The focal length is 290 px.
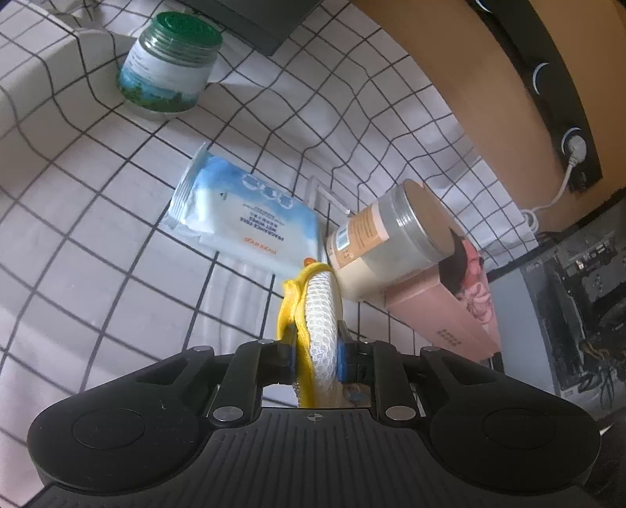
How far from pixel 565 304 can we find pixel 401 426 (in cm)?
53.4

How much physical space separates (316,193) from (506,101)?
32.9 cm

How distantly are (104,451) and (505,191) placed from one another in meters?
0.55

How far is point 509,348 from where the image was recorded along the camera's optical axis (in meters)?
0.40

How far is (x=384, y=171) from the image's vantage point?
0.40m

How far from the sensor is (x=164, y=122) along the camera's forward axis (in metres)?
0.21

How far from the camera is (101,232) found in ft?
0.47

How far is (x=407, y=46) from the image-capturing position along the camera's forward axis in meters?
0.30

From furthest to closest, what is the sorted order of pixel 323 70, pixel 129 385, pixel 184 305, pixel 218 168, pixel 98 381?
1. pixel 323 70
2. pixel 218 168
3. pixel 184 305
4. pixel 98 381
5. pixel 129 385

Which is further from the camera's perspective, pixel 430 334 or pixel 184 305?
pixel 430 334

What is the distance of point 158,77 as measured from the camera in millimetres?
166

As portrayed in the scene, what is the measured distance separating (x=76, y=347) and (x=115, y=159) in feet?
0.44

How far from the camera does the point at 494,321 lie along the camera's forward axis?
0.37 metres

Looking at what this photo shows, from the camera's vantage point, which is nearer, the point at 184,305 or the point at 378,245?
the point at 184,305

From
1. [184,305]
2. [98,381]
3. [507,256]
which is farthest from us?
[507,256]

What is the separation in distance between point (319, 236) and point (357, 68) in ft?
0.76

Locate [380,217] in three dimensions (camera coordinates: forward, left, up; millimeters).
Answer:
(220, -51, 32)

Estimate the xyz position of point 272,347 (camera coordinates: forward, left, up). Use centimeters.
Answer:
(10.1, 1.5, -3.2)

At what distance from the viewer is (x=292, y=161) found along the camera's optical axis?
12.33 inches

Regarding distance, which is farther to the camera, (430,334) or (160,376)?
(430,334)

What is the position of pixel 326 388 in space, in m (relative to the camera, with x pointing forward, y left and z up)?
(0.113, -0.005, -0.054)

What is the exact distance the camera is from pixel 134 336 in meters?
0.13

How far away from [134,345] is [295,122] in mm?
281
